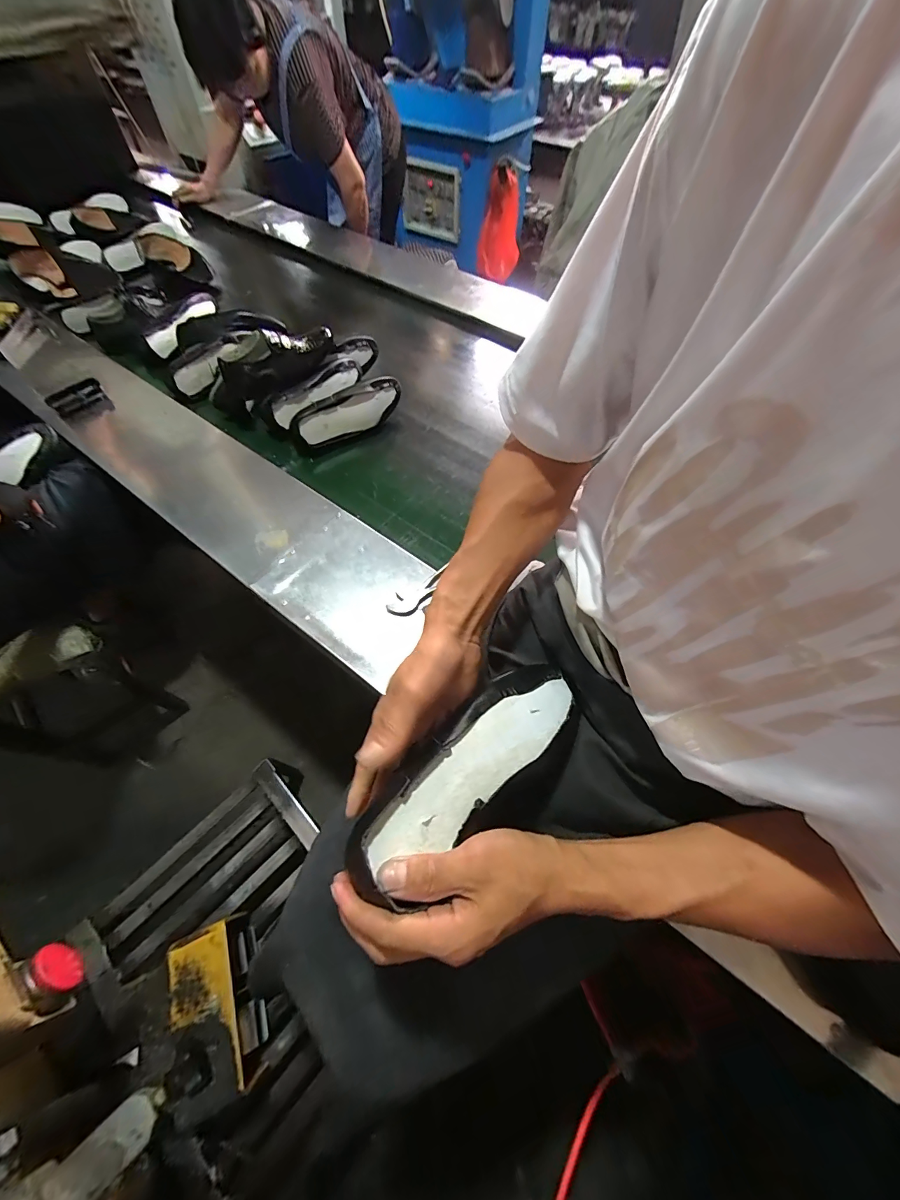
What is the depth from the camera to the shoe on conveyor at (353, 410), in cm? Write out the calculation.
Edge pixels: (293, 439), (401, 391)
True size parallel to the image plane ≈ 26.5 cm
Size in pixels = √((401 - 293)² + (439 - 391)²) = 118 px
Focal length ≈ 400 px
Depth = focal length × true size / size in pixels = 400 × 26.5 / 118 = 89.8 cm
